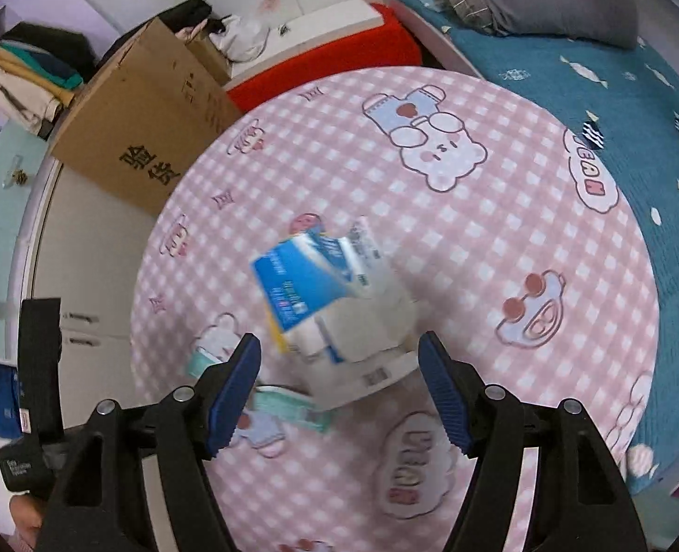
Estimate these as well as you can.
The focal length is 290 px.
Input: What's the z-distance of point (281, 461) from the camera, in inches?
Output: About 8.0 in
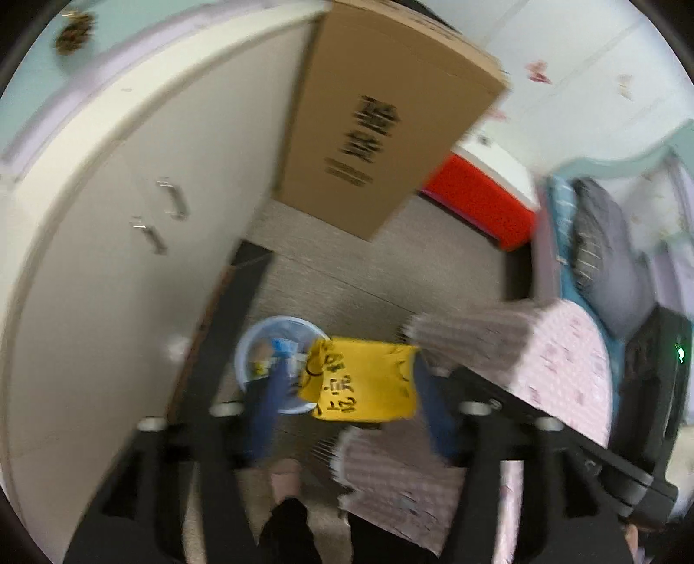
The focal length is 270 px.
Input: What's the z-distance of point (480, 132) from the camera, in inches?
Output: About 42.1 in
